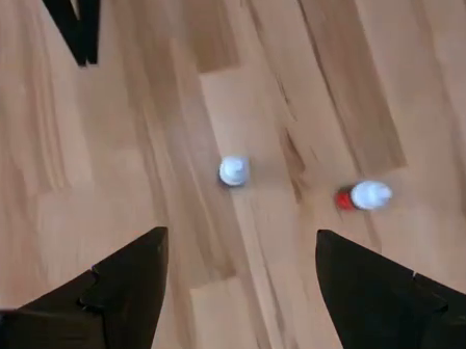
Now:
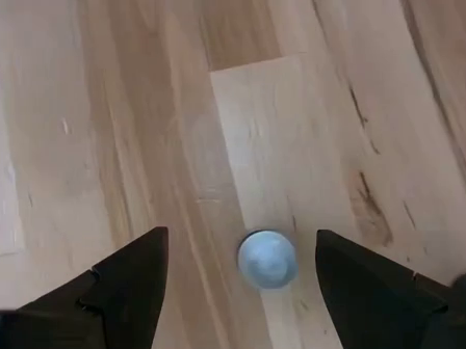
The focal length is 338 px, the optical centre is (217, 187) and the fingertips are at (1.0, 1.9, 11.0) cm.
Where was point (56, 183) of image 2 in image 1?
[112, 142]
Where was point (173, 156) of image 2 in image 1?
[180, 129]
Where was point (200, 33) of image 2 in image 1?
[192, 51]
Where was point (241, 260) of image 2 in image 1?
[220, 177]
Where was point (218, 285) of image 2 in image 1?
[208, 197]
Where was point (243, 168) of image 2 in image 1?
[221, 135]
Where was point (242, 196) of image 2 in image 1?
[222, 151]
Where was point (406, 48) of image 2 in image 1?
[307, 51]
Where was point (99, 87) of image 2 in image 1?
[134, 86]
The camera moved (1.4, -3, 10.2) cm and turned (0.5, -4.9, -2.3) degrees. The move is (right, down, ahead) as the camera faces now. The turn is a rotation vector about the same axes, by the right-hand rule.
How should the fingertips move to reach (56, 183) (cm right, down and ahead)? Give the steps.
Match in image 1: (112, 142)
Lens distortion: small
Without the rotation = (112, 142) rotated by (-0.5, 4.9, 2.3) degrees = (145, 142)
Parallax in x = 145 - 56 = 89 px
Pixels from centre = 145 - 217 = -72 px
Depth = (focal length * move right - pixels from centre * move ahead) / parallax = (338 * 1.4 - (-72) * 10.2) / 89 = (473.2 - (-734.4)) / 89 = 1207.6 / 89 = 13.6 cm
Right of the camera = (x - centre x) * depth / focal length = (56 - 217) * 13.6 / 338 = -6.5 cm
Down from the camera = (y - centre y) * depth / focal length = (183 - 187) * 13.6 / 338 = -0.2 cm
Offset = (right, down, depth) - fingertips = (-6.5, -0.2, 13.6) - (1.0, 1.9, 11.0) = (-7.5, -2.1, 2.6) cm
Would closing now pinch that exact spot? no
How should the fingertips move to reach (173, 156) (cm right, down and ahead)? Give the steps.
Match in image 1: (180, 129)
Lens distortion: small
Without the rotation = (180, 129) rotated by (-0.5, 4.9, 2.3) degrees = (211, 131)
Parallax in x = 211 - 173 = 38 px
Pixels from centre = 211 - 217 = -6 px
Depth = (focal length * move right - pixels from centre * move ahead) / parallax = (338 * 1.4 - (-6) * 10.2) / 38 = (473.2 - (-61.2)) / 38 = 534.4 / 38 = 14.1 cm
Right of the camera = (x - centre x) * depth / focal length = (173 - 217) * 14.1 / 338 = -1.8 cm
Down from the camera = (y - centre y) * depth / focal length = (156 - 187) * 14.1 / 338 = -1.3 cm
Offset = (right, down, depth) - fingertips = (-1.8, -1.3, 14.1) - (1.0, 1.9, 11.0) = (-2.8, -3.2, 3.1) cm
Would closing now pinch that exact spot? no
